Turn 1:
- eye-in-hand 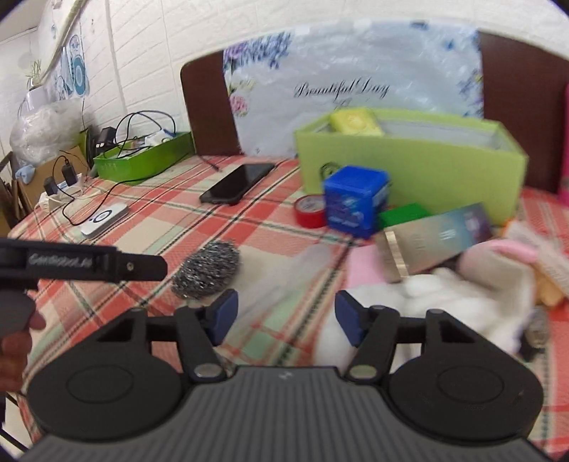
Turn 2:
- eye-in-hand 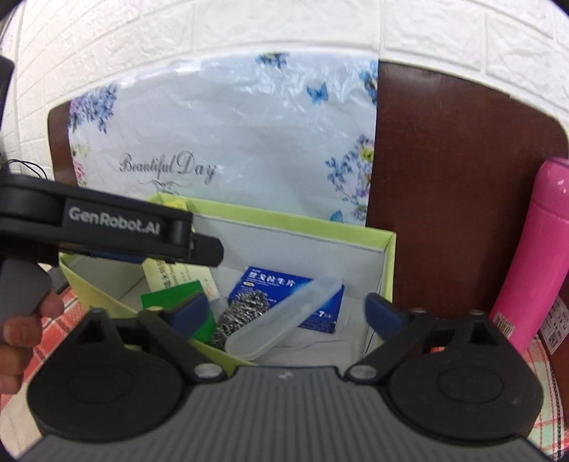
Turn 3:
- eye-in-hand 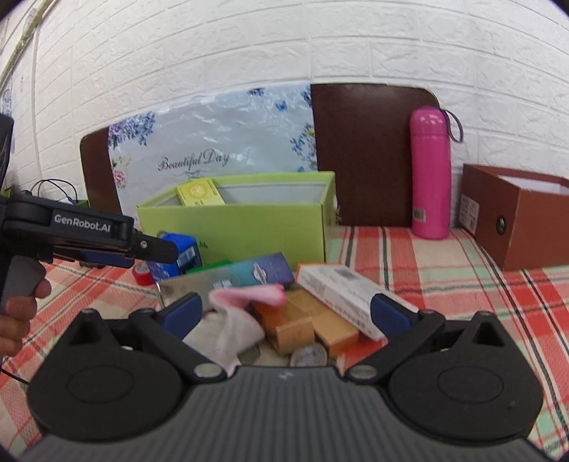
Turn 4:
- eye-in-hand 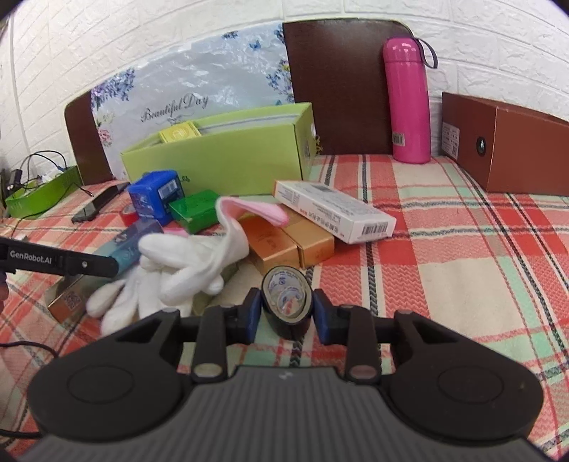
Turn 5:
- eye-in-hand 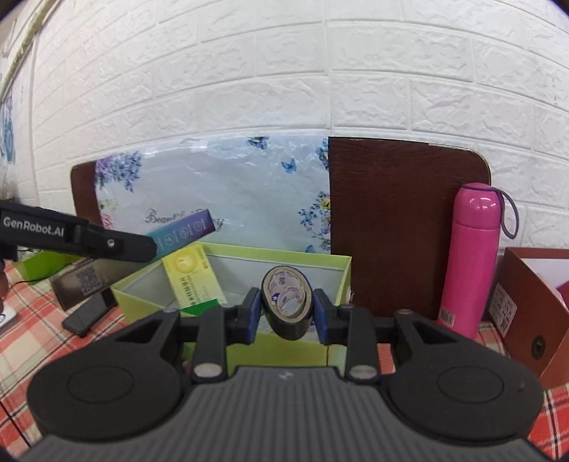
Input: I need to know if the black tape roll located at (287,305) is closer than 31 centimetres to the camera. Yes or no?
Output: Yes
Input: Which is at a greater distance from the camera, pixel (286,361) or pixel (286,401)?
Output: Pixel (286,361)
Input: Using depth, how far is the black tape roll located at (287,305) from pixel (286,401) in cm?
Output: 7.9 centimetres
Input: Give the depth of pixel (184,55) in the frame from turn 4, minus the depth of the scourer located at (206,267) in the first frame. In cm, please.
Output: 17.1 centimetres
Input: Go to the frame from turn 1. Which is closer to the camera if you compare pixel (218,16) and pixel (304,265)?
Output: Pixel (304,265)
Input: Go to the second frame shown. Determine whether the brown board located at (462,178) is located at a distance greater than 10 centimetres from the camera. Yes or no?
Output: Yes
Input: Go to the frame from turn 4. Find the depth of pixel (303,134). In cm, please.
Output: 33.4 centimetres
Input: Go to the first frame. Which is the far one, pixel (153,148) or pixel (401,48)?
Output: Pixel (153,148)
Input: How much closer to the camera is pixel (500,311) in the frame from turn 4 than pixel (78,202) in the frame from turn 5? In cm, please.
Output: 38.3 centimetres
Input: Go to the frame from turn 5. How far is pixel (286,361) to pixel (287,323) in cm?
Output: 12.7 centimetres
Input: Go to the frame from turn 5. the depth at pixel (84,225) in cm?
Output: 9.8 centimetres
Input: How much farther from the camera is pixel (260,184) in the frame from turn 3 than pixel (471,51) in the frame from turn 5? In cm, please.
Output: 23.8 centimetres
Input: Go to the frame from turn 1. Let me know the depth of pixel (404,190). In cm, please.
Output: 28.2 centimetres
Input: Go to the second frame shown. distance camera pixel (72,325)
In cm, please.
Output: 21.5 centimetres
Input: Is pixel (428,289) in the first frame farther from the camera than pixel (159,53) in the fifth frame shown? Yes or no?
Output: No
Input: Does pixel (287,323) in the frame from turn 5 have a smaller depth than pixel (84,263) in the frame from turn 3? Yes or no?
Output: Yes
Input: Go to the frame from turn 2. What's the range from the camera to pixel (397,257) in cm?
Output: 24.4 centimetres
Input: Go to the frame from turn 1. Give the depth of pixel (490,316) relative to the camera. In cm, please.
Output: 10.8 centimetres
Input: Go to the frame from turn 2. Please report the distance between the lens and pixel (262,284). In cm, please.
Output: 27.3 centimetres
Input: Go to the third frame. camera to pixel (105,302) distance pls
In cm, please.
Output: 28.7 centimetres
